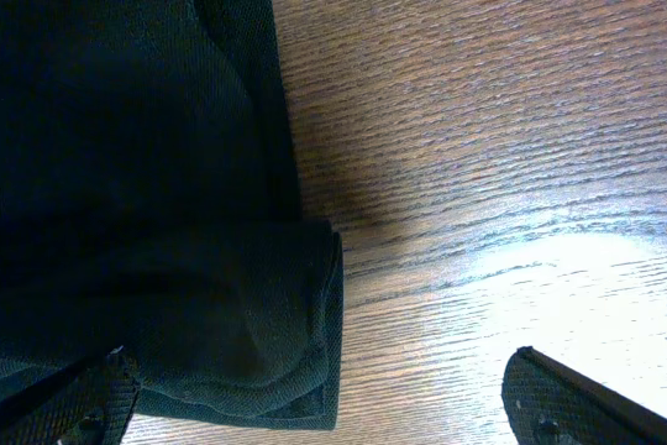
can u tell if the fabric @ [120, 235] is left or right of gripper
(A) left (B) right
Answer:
A
